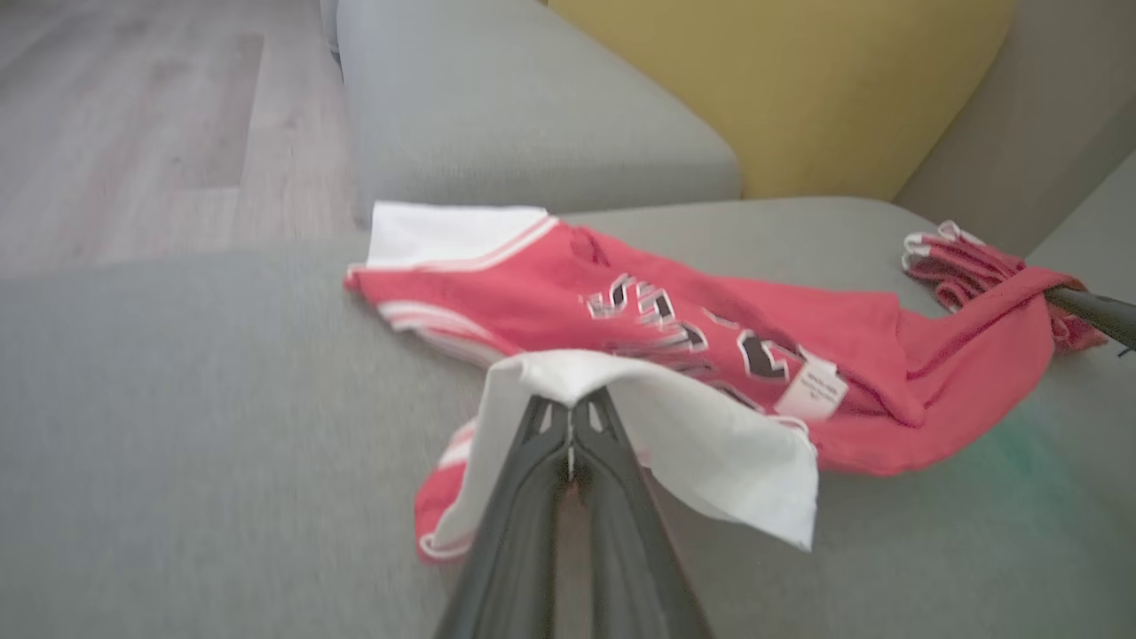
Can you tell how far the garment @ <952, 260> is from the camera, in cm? It's roughly 38.3 cm from the lens.
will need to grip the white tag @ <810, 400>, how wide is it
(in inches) Close to 1.1 in.
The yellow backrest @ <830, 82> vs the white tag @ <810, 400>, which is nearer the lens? That's the white tag.
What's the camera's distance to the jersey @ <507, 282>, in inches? 10.1 in.
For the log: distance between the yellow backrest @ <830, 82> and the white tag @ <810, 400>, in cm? Just about 59.6 cm.
